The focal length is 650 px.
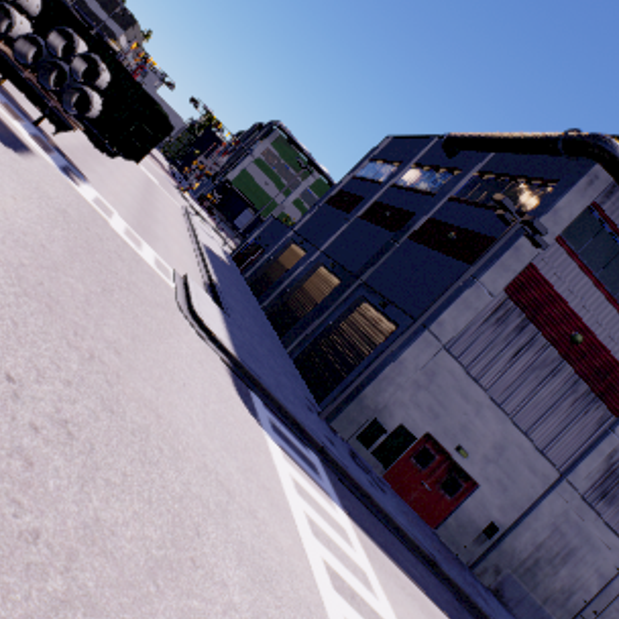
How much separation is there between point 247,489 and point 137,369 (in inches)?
105

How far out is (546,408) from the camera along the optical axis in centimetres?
2680

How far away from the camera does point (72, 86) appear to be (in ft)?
50.7

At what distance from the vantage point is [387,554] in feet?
58.1

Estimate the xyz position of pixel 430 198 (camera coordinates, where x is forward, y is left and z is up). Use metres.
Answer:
(33.62, -6.03, 5.88)

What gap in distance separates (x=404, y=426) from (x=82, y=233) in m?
14.7

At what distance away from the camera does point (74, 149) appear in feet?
81.1

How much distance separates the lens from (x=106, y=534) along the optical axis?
6.58 m

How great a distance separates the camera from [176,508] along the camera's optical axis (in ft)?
27.8

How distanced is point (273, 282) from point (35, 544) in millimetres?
37776

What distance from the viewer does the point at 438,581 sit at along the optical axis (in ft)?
69.7

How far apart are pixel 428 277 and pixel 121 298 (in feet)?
54.5

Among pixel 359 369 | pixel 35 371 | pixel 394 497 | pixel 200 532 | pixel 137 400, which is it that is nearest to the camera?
pixel 35 371

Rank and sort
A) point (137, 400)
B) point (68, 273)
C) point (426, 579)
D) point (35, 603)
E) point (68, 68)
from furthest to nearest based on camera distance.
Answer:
point (426, 579) → point (68, 68) → point (68, 273) → point (137, 400) → point (35, 603)

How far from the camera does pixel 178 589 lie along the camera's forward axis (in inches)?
279

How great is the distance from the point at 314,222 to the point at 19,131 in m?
28.8

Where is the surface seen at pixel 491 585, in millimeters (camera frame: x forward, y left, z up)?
(28160, -6558, -9847)

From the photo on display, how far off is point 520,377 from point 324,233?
1846 centimetres

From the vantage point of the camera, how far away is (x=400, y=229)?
3355 centimetres

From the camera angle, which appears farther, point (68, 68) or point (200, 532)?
point (68, 68)

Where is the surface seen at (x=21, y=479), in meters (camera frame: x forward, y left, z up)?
(5.92, 2.56, -1.44)

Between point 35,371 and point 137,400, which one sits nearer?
point 35,371

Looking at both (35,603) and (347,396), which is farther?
(347,396)
